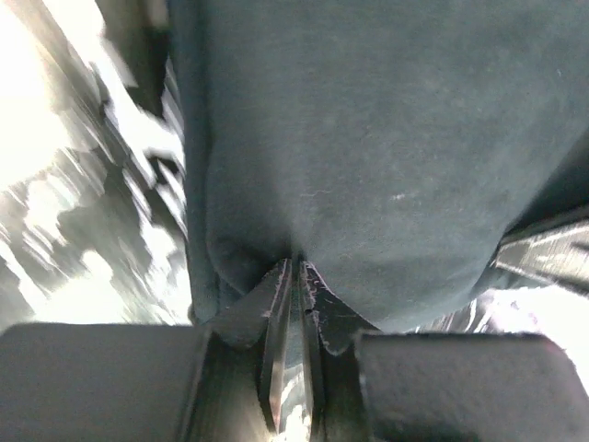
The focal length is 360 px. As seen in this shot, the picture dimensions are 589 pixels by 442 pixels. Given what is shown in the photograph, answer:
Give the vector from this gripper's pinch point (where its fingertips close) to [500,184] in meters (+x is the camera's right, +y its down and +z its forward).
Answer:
(0.102, -0.039, 0.025)

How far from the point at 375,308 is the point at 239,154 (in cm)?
11.2

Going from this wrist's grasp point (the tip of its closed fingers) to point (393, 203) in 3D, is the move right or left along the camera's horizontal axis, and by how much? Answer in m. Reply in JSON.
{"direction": "right", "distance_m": 0.043}

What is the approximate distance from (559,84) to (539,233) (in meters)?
0.08

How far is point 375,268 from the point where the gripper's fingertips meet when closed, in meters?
0.04

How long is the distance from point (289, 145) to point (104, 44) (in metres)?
0.06

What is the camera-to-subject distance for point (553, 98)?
154 millimetres

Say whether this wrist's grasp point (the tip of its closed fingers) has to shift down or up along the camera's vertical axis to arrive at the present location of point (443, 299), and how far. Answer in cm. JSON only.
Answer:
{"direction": "down", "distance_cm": 2.4}

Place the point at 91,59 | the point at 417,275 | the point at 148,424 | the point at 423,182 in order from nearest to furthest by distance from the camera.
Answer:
1. the point at 148,424
2. the point at 91,59
3. the point at 423,182
4. the point at 417,275

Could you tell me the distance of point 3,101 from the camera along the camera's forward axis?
0.271ft

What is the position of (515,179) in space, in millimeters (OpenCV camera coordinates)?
(109, -22, 176)

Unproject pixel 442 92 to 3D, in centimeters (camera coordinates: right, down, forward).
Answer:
(5.4, -4.9, 13.2)

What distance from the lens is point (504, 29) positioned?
0.12m

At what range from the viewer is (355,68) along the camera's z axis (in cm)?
11.3

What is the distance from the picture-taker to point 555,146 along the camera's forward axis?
17.2 centimetres

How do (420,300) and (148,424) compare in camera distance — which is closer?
(148,424)

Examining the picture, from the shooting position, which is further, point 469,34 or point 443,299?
point 443,299

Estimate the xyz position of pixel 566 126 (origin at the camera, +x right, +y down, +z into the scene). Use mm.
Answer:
(127, -46, 166)

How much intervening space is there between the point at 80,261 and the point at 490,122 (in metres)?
0.17

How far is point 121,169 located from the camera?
10.3cm

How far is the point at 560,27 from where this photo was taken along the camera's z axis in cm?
13.2

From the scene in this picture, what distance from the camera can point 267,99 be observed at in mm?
108

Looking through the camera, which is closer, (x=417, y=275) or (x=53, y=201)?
(x=53, y=201)

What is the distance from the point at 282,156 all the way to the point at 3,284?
9.5 cm

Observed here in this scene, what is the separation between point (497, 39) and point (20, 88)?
0.15 m

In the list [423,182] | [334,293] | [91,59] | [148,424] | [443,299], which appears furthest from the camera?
[443,299]

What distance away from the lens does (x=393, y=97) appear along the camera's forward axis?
0.409 ft
